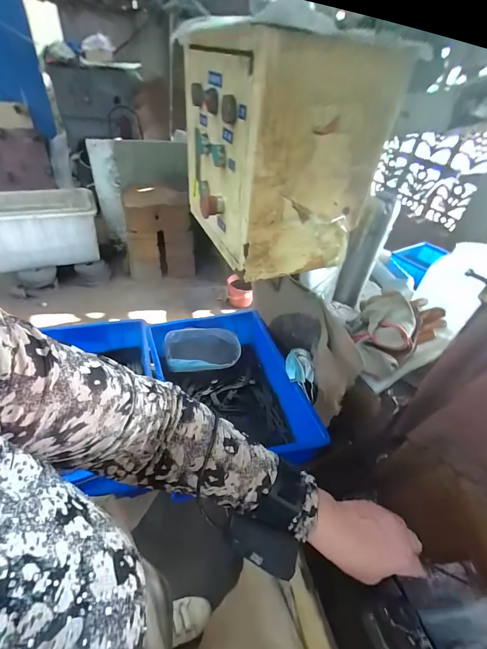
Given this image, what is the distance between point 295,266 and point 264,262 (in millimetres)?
63

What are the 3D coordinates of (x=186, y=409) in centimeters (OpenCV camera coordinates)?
(-5.5, 8.2, 29.3)

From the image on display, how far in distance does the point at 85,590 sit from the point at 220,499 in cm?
16.7

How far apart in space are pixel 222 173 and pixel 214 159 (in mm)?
30

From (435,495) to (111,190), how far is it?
2261 millimetres

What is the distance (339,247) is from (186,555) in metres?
1.033

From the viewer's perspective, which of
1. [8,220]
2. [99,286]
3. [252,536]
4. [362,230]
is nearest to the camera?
[252,536]

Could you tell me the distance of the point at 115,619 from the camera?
15.6 cm

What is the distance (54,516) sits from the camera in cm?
16.6

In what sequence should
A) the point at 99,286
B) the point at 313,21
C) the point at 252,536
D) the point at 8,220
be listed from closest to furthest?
the point at 252,536 → the point at 313,21 → the point at 8,220 → the point at 99,286

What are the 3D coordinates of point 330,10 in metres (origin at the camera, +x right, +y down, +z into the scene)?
(0.113, -0.408, 0.391)

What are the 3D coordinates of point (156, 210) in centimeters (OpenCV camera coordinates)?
(-54.6, -72.1, 189.9)

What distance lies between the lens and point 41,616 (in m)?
0.135

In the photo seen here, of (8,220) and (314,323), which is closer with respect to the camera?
(314,323)

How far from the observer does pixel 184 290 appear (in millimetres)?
2159

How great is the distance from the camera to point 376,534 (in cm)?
31.5

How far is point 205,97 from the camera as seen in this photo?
0.452 metres

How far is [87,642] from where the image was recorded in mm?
142

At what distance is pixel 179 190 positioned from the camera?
6.768 feet

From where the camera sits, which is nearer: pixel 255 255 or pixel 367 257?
pixel 255 255

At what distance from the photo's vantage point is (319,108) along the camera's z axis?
1.152 ft

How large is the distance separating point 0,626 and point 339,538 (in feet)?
0.962

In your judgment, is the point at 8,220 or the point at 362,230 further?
the point at 8,220
